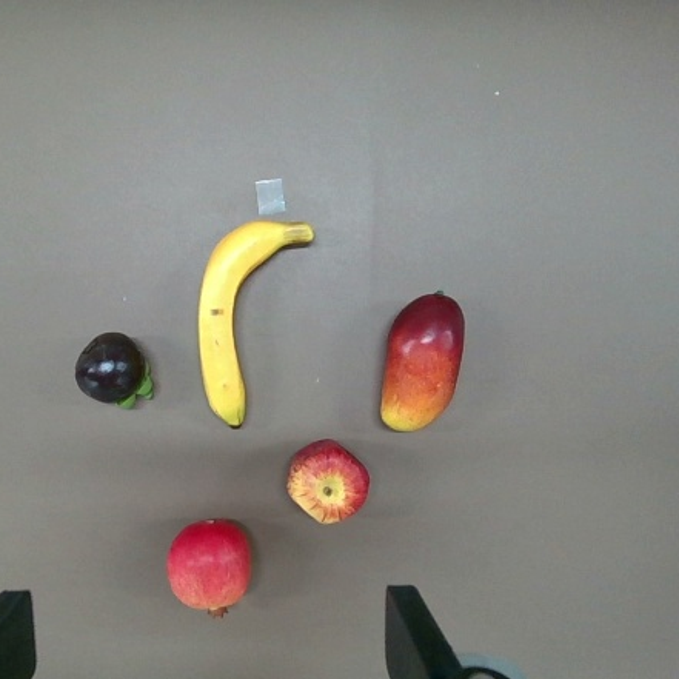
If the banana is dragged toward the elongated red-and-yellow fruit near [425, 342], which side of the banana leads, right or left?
right
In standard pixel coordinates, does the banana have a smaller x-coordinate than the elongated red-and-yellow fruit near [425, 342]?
yes
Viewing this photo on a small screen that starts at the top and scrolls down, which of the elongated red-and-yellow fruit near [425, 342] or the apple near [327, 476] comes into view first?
the elongated red-and-yellow fruit
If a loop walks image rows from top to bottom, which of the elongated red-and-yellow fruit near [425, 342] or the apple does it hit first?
the elongated red-and-yellow fruit
